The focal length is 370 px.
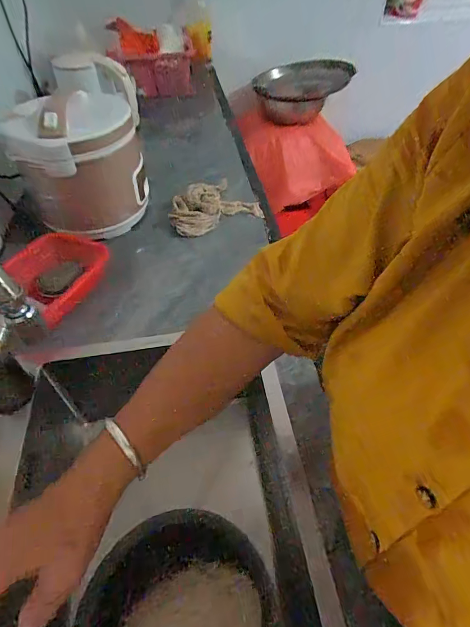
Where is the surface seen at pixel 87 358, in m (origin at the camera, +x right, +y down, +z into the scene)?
(-0.226, 0.069, 0.574)

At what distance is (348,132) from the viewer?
4.873 ft

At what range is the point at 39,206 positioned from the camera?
77.1 centimetres

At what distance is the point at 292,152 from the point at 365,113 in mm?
435

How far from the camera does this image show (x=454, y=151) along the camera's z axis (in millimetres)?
207

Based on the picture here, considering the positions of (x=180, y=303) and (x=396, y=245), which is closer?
(x=396, y=245)

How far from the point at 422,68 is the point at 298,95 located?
1.681 feet

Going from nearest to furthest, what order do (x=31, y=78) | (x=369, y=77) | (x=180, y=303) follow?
(x=180, y=303), (x=31, y=78), (x=369, y=77)

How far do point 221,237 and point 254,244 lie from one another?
0.09m

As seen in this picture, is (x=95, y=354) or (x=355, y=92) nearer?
(x=95, y=354)

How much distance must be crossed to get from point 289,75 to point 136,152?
0.73 meters

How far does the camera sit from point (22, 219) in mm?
755

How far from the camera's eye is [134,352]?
59.3 centimetres

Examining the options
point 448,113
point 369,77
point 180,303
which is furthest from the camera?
point 369,77

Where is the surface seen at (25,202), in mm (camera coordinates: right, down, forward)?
(-418, -222, 745)

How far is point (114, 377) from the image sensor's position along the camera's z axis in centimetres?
58.7

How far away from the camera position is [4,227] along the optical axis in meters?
0.75

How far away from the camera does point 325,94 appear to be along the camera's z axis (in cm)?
122.3

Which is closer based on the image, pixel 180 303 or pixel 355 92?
pixel 180 303

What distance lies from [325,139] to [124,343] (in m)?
1.17

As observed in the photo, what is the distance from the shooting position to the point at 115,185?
0.77 metres

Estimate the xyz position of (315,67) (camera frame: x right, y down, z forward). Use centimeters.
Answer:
(24.1, -73.6, 111.7)

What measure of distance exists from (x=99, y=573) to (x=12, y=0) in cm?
118.6
